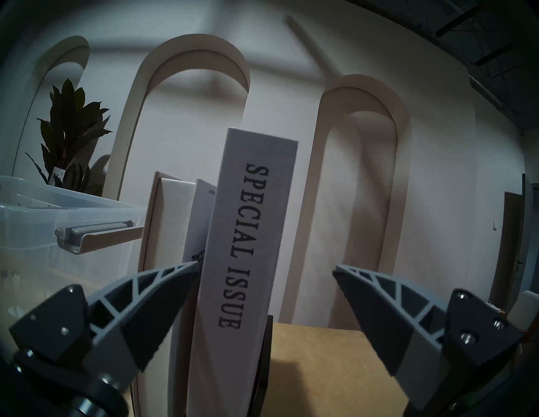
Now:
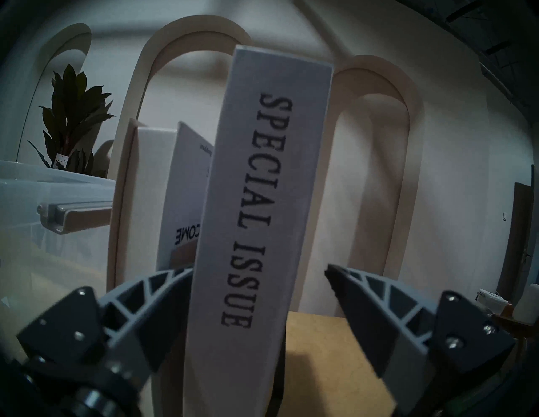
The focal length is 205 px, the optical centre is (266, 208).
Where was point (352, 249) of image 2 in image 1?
[344, 261]
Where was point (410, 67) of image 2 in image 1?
[398, 84]
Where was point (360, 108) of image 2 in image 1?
[350, 125]
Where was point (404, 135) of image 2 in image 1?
[392, 150]
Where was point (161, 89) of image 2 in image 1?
[158, 106]
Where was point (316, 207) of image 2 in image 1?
[308, 221]
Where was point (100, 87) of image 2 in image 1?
[98, 103]
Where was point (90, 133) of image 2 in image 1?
[87, 148]
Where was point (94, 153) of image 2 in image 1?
[91, 167]
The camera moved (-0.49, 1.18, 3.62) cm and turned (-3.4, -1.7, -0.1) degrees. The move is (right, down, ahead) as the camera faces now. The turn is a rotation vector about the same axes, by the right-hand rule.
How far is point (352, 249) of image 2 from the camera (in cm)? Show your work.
In image 1: (344, 261)
Lens distortion: small
Corrected for the turn = (344, 261) rotated by (3.4, 1.7, 0.1) degrees = (350, 249)
Parallax in x = 350 - 352 = -2 px, too small to triangulate
Depth by eye ≈ 154.6 cm
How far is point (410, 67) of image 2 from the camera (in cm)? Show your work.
In image 1: (398, 84)
Lens distortion: too large to triangulate
Depth by eye ≈ 132.7 cm
